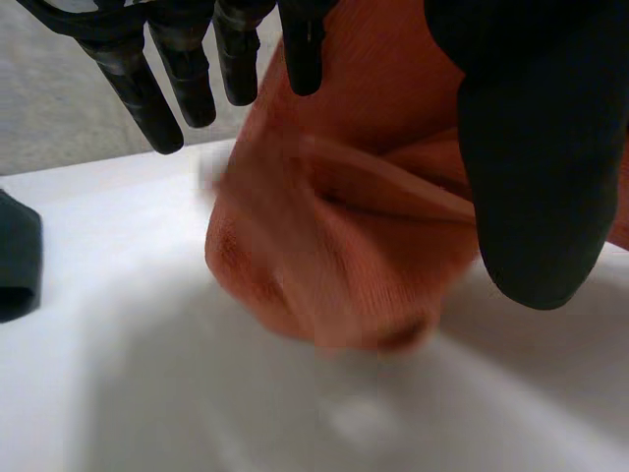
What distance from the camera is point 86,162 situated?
54.0 centimetres

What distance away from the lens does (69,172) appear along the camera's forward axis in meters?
0.509

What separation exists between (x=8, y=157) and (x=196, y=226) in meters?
0.322

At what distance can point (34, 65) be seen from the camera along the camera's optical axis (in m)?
0.480

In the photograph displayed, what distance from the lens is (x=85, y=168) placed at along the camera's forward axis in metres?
0.519

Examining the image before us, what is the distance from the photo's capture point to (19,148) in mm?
502

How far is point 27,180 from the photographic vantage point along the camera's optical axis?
0.488m

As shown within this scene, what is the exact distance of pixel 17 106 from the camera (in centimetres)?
48.5

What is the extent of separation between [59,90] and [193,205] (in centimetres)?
27.1

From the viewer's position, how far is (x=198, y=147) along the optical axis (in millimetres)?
599

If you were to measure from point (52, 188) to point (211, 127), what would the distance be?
0.254 m

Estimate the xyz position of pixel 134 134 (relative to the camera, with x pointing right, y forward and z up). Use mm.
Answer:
(-270, 571, 157)

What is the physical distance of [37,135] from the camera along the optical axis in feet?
1.666

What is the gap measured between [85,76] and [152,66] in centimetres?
8.8

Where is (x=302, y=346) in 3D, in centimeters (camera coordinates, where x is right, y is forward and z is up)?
(-0.8, 24.8, -6.9)

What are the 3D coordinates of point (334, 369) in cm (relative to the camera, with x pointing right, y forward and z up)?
(1.2, 23.3, -7.9)

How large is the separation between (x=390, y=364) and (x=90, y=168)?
0.482 m
